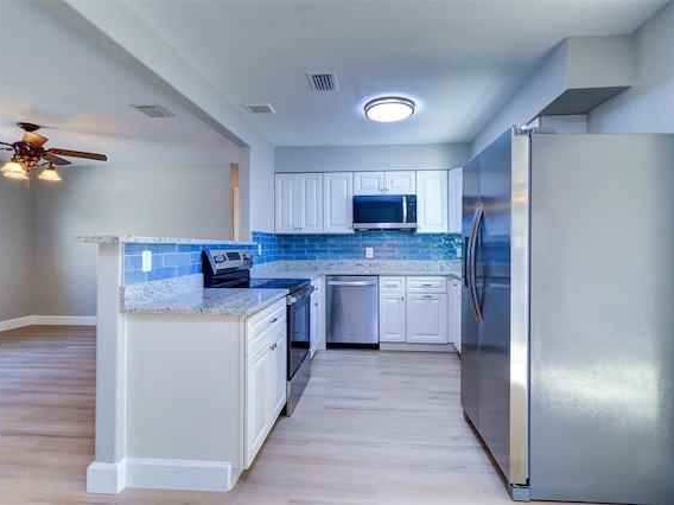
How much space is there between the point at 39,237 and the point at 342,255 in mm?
4777

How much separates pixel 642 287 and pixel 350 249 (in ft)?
11.0

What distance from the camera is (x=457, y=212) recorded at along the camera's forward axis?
13.9ft

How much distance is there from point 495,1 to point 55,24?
7.98ft

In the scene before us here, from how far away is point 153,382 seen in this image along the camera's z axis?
176 cm

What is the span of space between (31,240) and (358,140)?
5.30 meters

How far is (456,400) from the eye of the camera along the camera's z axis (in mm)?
2761

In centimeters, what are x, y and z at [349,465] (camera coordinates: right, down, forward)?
(7, 117, 195)

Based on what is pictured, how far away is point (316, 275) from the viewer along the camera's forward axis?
12.8 ft

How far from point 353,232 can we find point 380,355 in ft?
5.03

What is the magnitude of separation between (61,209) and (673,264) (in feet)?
23.3

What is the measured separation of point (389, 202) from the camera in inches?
168

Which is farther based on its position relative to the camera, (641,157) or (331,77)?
(331,77)

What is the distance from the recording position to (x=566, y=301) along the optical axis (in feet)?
5.41

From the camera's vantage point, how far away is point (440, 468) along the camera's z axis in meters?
1.91

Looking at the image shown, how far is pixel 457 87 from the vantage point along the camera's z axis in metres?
2.82

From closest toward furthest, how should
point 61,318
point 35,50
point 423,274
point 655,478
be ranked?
point 655,478 < point 35,50 < point 423,274 < point 61,318

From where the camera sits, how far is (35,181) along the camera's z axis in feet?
18.3

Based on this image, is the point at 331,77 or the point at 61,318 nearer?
the point at 331,77

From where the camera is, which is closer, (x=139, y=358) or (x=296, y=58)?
(x=139, y=358)

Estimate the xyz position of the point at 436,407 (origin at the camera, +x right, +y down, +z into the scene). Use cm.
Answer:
(74, 116, 264)

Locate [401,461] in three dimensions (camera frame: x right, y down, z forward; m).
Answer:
(0.36, 1.17, 1.98)

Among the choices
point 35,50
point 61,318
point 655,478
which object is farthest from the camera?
point 61,318
